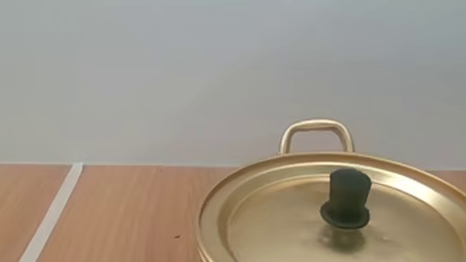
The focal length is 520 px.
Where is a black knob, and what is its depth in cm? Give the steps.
Location: (347, 199)
Edge pixels: (342, 228), (349, 168)
Size in pixels = √((349 − 342)² + (228 − 168)²) = 60 px
Physical size ≈ 3.4 cm
Depth = focal length × physical size / size in pixels = 520 × 3.4 / 60 = 29.5 cm
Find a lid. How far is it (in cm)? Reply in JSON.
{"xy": [405, 254], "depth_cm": 27.0}
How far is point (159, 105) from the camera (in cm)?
46.7
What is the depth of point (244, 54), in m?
0.445
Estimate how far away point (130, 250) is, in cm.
38.3
